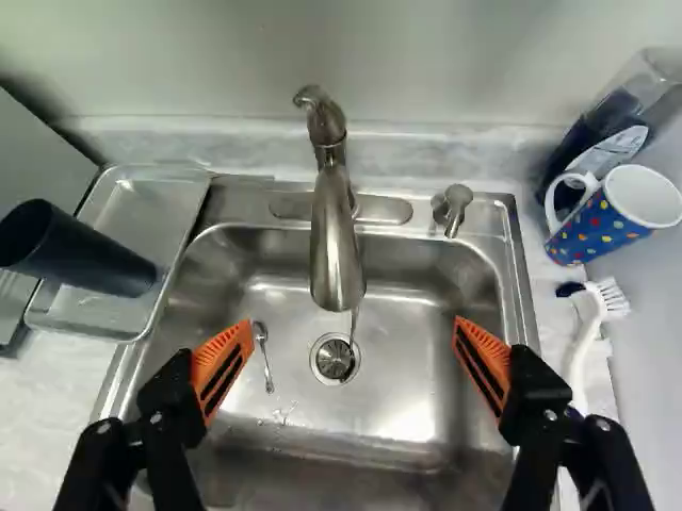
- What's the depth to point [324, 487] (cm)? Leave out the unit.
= 38.6
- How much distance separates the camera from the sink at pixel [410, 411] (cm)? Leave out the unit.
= 51.1
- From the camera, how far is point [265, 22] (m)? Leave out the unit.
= 0.304
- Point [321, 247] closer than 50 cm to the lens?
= Yes.
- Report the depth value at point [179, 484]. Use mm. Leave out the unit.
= 82
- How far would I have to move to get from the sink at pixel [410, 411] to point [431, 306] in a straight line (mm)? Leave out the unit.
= 221
